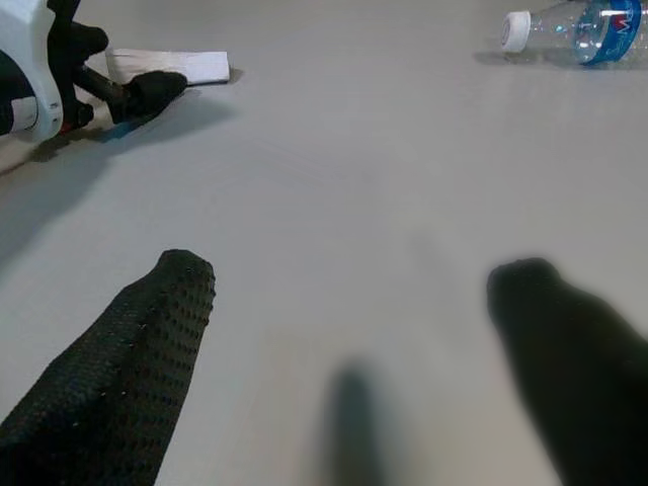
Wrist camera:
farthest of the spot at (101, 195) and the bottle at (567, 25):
the bottle at (567, 25)
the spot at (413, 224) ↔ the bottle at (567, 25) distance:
279 mm
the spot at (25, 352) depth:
172 mm
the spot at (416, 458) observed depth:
134 mm
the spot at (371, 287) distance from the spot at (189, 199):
122 mm
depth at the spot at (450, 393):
149 mm
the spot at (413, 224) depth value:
215 mm
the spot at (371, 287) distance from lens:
187 mm
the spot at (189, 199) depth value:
242 mm
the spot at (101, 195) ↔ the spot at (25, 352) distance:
106 mm
